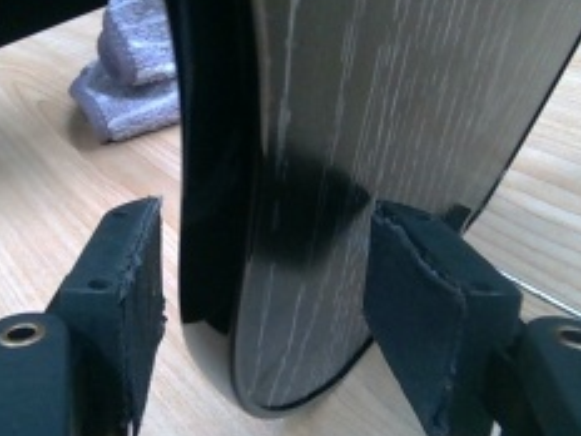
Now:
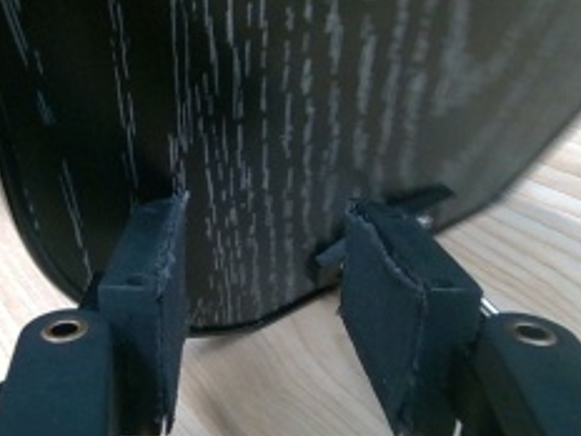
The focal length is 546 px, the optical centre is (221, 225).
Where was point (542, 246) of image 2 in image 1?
[576, 273]
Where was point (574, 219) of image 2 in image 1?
out of view
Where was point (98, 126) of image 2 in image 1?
moved
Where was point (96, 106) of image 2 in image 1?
moved
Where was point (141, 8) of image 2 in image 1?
moved
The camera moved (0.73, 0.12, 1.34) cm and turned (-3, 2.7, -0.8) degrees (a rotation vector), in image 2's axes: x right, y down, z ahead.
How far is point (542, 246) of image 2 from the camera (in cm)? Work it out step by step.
Match in image 1: (576, 273)
Lens distortion: small
Without the rotation = (576, 273) rotated by (3, -2.7, 0.8) degrees = (539, 248)
Shift in x = 539 - 542 = -3 px, too small to triangulate
Depth: about 17.3 cm
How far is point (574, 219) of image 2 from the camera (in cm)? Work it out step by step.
Match in image 1: out of view, so can't triangulate
Depth: about 18.0 cm
